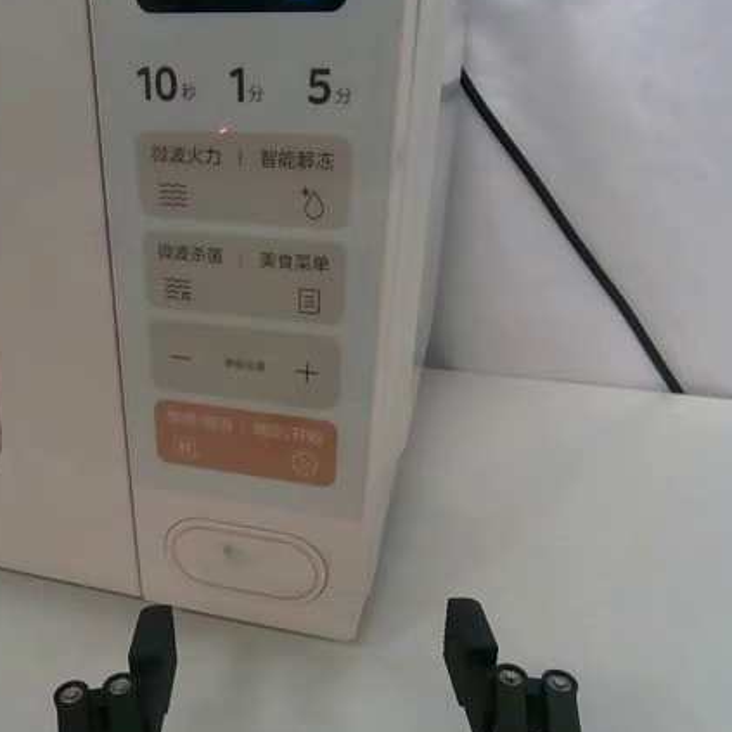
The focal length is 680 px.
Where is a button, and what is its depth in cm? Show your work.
Position in the image: (253, 561)
Opposite edges: (166, 545), (326, 575)
Apparent size = √((326 - 166)² + (575 - 545)²) = 163 px
Actual size ≈ 5.7 cm
Distance from the camera = focal length × actual size / apparent size = 680 × 5.7 / 163 = 23.8 cm
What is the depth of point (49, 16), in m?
0.174
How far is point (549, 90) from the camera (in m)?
0.401
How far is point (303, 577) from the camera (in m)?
0.229
